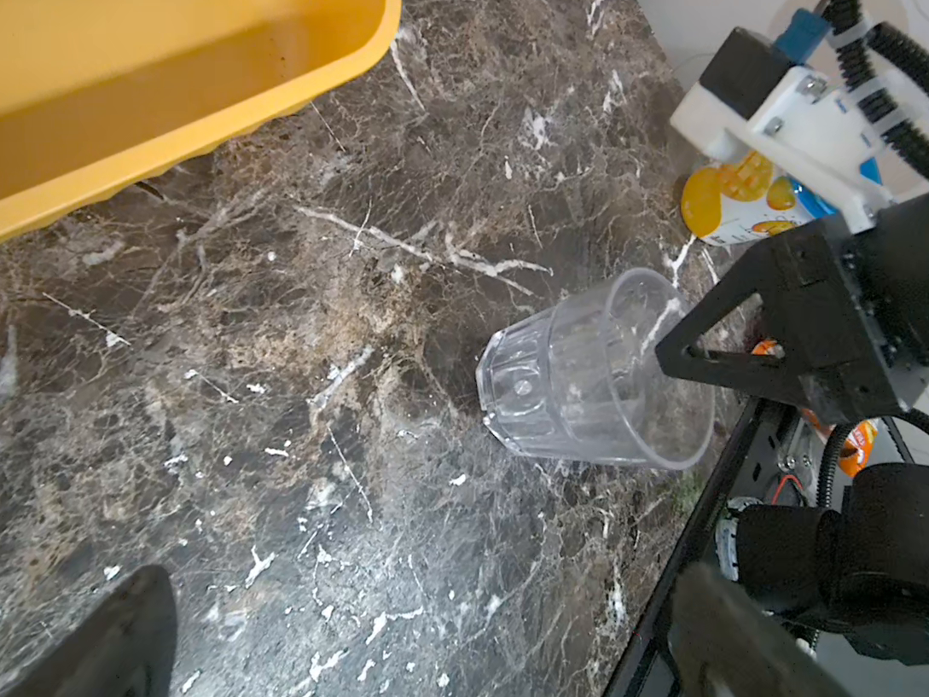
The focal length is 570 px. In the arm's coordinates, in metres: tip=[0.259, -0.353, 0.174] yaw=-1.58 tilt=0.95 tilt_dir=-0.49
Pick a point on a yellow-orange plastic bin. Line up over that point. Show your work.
Yellow-orange plastic bin: pixel (182, 26)
Going straight down, the gripper lands at: (191, 538)
Gap right in the picture ≈ -0.032 m
Gap up in the picture ≈ 0.206 m
Picture right, in the arm's axes = (cos(yaw), sin(yaw)) = (cos(-1.58), sin(-1.58)) = (-0.009, -1.000)
Picture up, in the arm's axes = (-sin(yaw), cos(yaw)) = (1.000, -0.009)
Move = gap right × picture right + gap up × picture up = -0.032 × (-0.009, -1.000) + 0.206 × (1.000, -0.009) = (0.206, 0.030) m
Goal = tip + move = (0.259, -0.353) + (0.206, 0.030) = (0.465, -0.323) m
Length of the move = √(0.206² + 0.030²) = 0.208 m
Lined up already (within 0.02 m)? 0.208 ≥ 0.02, so no
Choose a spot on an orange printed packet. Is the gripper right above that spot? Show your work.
Orange printed packet: pixel (734, 198)
Going straight down, the gripper lands at: (191, 538)
Gap right in the picture ≈ 0.351 m
Gap up in the picture ≈ 0.208 m
Picture right, in the arm's axes = (cos(yaw), sin(yaw)) = (cos(-1.58), sin(-1.58)) = (-0.009, -1.000)
Picture up, in the arm's axes = (-sin(yaw), cos(yaw)) = (1.000, -0.009)
Move = gap right × picture right + gap up × picture up = 0.351 × (-0.009, -1.000) + 0.208 × (1.000, -0.009) = (0.205, -0.353) m
Goal = tip + move = (0.259, -0.353) + (0.205, -0.353) = (0.464, -0.706) m
Length of the move = √(0.205² + (-0.353)²) = 0.408 m
Lined up (within 0.02 m)? 0.408 ≥ 0.02, so no
